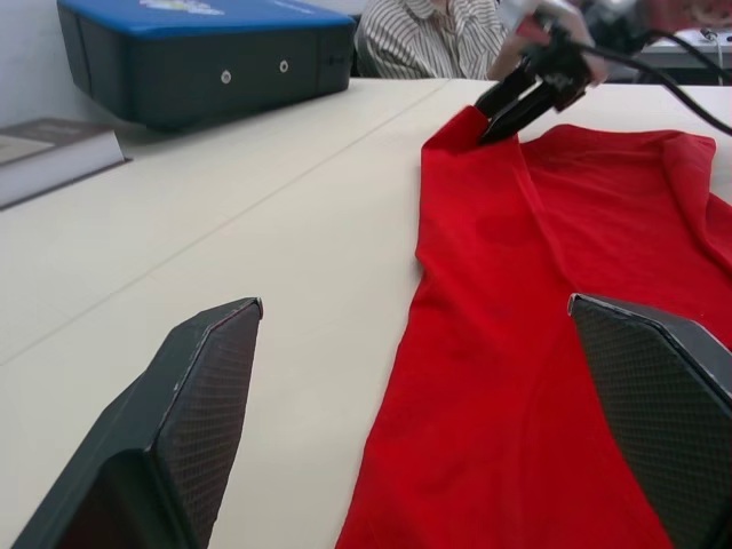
From where the picture was taken, the point at (375, 244) is about 0.27 metres away.
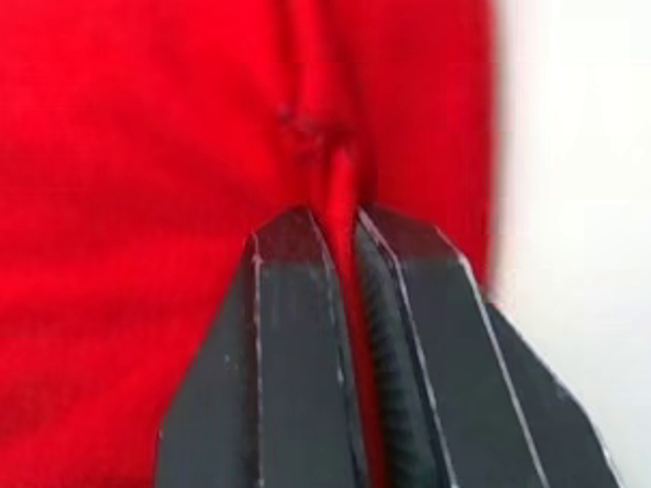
From where the picture was taken, the point at (351, 250) is about 0.09 metres away.
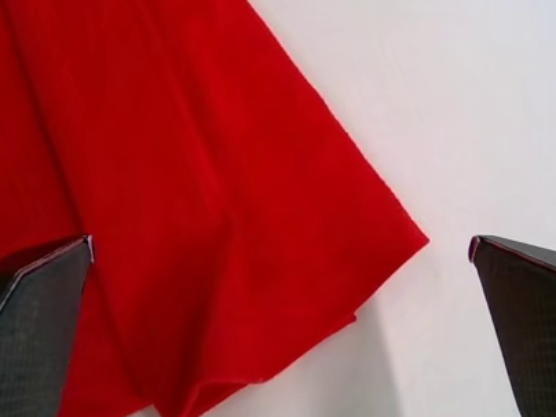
From where the picture was taken, the point at (193, 220) is about 0.12 metres away.
